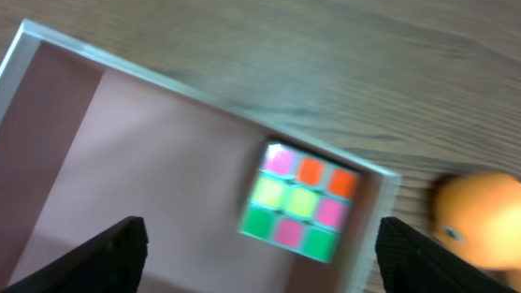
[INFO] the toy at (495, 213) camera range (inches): 7.6
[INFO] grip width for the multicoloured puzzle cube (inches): 2.3
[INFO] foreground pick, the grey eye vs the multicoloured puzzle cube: multicoloured puzzle cube
